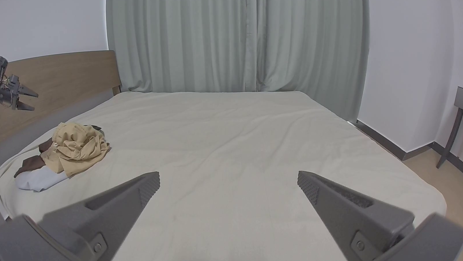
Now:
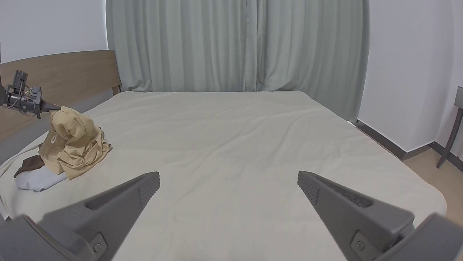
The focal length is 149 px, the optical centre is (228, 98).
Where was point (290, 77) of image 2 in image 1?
[290, 78]
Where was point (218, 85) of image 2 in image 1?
[218, 85]
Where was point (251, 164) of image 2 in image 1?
[251, 164]
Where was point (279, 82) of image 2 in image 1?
[279, 82]
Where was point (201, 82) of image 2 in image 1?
[201, 82]
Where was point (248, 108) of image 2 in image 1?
[248, 109]
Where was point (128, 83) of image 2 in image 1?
[128, 84]
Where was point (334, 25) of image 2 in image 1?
[334, 25]
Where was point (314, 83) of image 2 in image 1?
[314, 83]
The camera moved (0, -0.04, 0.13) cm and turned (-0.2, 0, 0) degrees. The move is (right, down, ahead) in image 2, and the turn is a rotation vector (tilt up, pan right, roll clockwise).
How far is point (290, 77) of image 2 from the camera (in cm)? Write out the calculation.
Same point in image 1: (290, 78)
Lens distortion: small
Without the rotation = (290, 78) rotated by (0.2, 0, 0) degrees = (290, 77)
Shift in x = 290 − 290 = 0 px, too small to triangulate
Depth by eye ≈ 139.5 cm
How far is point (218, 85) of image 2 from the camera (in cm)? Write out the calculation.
Same point in image 1: (218, 85)
Lens distortion: small
Without the rotation = (218, 85) rotated by (0.2, 0, 0) degrees = (218, 84)
Shift in y = 84 − 85 = -1 px, too small to triangulate
Depth by eye ≈ 149.4 cm
